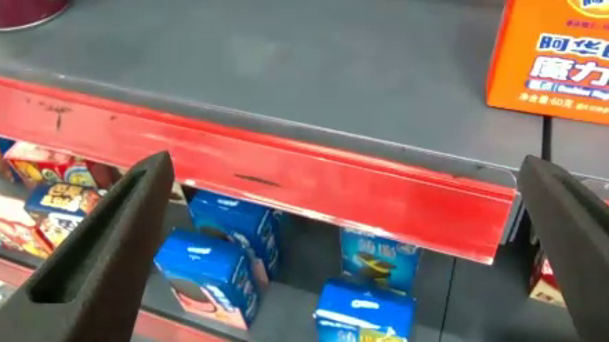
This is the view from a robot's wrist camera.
<question>Tell me the depth offset from the spot at column 437, row 151 to the spot at column 217, row 55. Use metres. Round it. Digits only.</question>
<answer>0.07</answer>
<question>Tell me the depth offset from the spot at column 597, row 71 to the spot at column 98, row 33. Use metres. Round it. Digits only.</question>
<answer>0.12</answer>
<question>Tell me the depth offset from the spot at column 496, row 202 to the spot at column 82, row 25. Use metres. Round it. Digits only.</question>
<answer>0.12</answer>
<question>What depth would a depth sensor at the camera report for the spot at column 484, row 177 in metres? Round it. Digits only.</question>
<answer>0.21</answer>
<question>If you stretched a string from the spot at column 437, row 151 straight to the spot at column 496, row 202, how long would it be in metres? Round it. Digits only.</question>
<answer>0.04</answer>
<question>Could you tell me how far apart the spot at column 98, row 33 and the spot at column 82, row 25 really are in metres? Round it. Digits only.</question>
<answer>0.02</answer>
